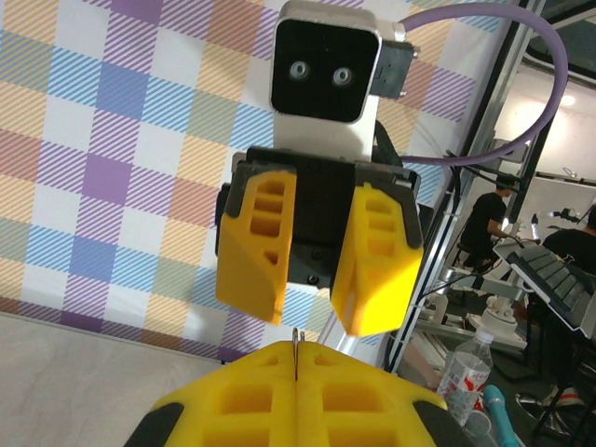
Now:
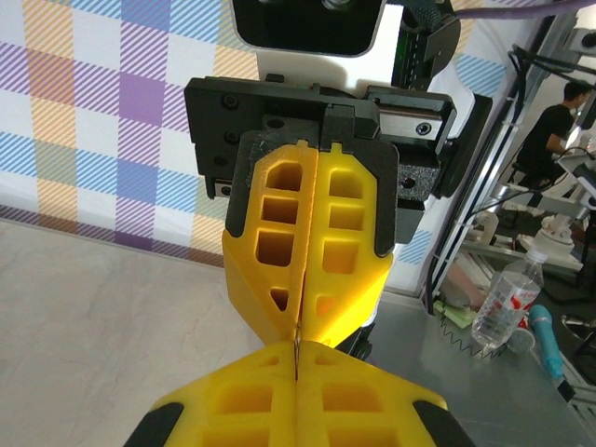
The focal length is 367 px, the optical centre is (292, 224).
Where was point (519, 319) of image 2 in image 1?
[474, 401]
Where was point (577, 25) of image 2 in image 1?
[496, 136]
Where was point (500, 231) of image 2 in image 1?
[451, 309]
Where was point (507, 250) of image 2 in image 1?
[458, 328]
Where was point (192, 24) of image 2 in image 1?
[163, 115]
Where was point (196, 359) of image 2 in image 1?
out of view
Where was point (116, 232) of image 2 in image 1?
[63, 312]
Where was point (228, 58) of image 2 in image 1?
[195, 146]
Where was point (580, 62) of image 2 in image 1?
[501, 167]
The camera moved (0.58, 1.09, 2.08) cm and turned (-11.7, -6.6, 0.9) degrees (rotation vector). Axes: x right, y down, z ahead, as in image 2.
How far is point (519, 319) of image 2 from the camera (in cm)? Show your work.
Same point in image 1: (474, 401)
Lens distortion: small
Without the rotation = (474, 401) rotated by (11.7, 6.6, -0.9) degrees = (516, 321)
Parallax in x = 516 - 519 = -3 px, too small to triangulate
Depth: about 71.0 cm
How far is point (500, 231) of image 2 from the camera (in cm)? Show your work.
Same point in image 1: (451, 309)
Lens distortion: small
Without the rotation = (451, 309) rotated by (11.7, 6.6, -0.9) degrees = (500, 232)
Parallax in y = 232 - 231 = 1 px, too small to triangulate
Depth: about 127.3 cm
